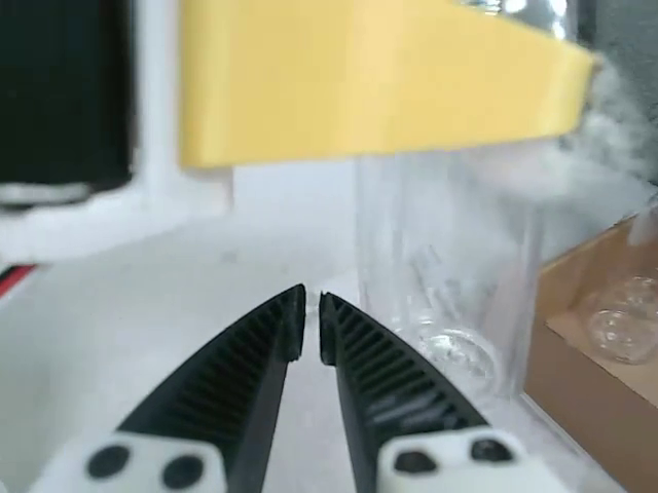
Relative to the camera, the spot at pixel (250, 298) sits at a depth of 29.3 cm.
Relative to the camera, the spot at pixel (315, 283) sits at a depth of 30.9 cm.
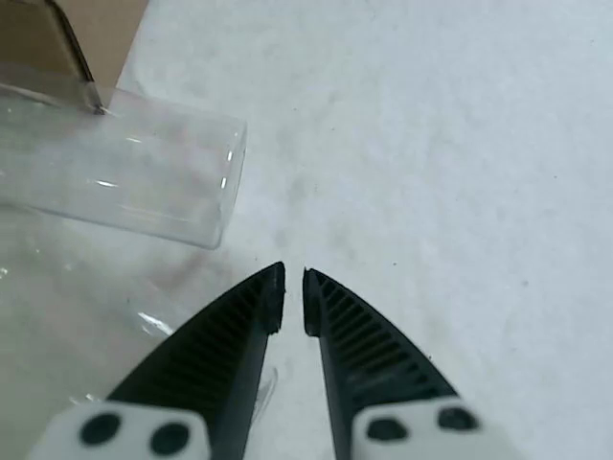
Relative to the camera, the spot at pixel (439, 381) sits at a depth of 8.9 cm.
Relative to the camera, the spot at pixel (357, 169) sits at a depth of 20.8 cm.
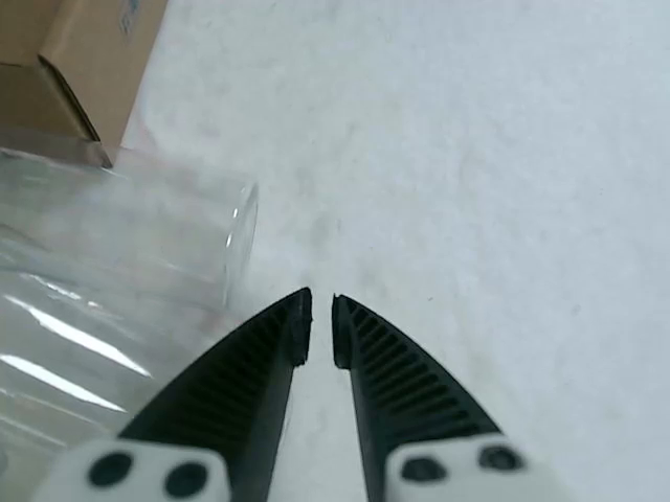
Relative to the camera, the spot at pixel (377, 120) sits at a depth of 19.6 cm.
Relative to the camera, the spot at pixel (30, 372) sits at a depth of 14.3 cm.
